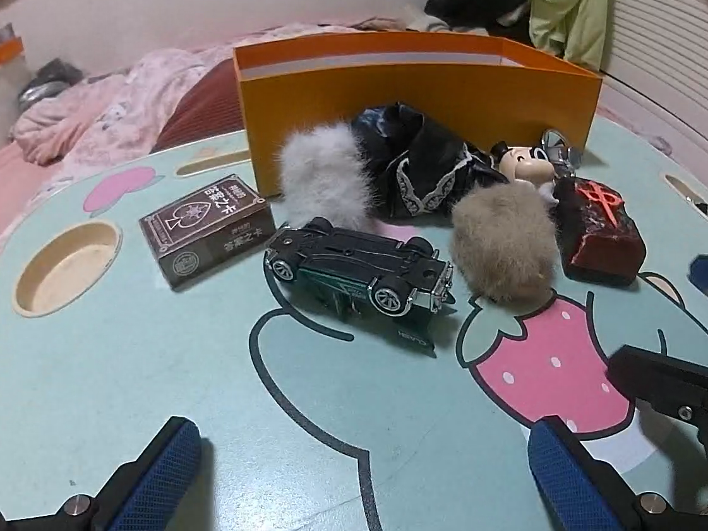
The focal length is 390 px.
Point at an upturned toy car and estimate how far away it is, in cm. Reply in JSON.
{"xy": [359, 273], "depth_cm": 12.8}
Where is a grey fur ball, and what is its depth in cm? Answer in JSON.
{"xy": [504, 242], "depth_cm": 13.6}
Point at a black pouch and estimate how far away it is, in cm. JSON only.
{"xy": [417, 163], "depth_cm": 16.5}
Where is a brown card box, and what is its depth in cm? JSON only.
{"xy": [204, 235], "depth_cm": 15.3}
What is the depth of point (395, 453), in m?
0.112
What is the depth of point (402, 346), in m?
0.138
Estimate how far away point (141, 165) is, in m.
0.244
